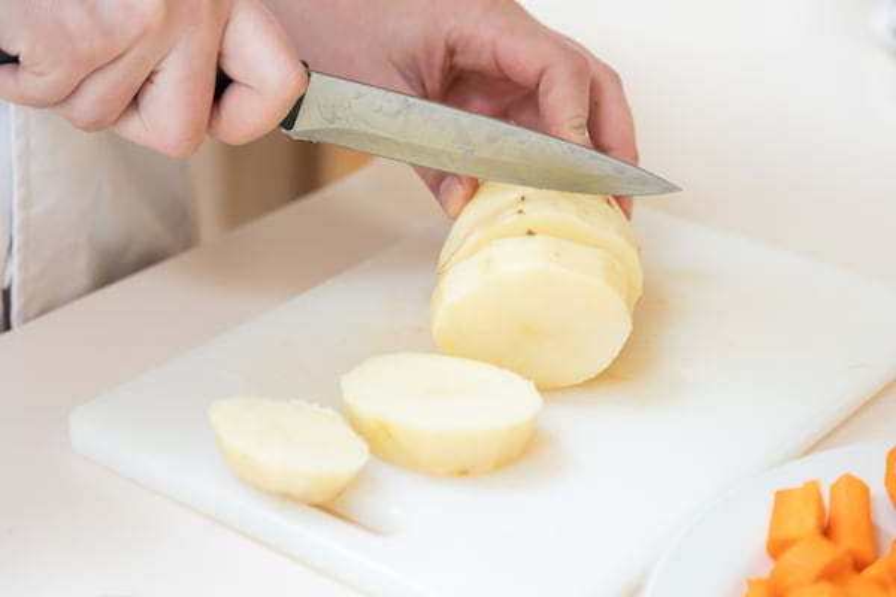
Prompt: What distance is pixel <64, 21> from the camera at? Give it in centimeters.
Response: 59.5 cm

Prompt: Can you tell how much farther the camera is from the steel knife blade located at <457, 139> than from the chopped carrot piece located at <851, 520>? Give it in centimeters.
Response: 9.8 cm

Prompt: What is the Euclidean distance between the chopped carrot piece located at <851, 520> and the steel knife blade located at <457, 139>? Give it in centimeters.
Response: 19.3 cm

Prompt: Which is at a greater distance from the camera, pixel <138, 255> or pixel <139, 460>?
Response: Pixel <138, 255>

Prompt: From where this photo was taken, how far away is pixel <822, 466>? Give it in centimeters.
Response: 60.1 cm

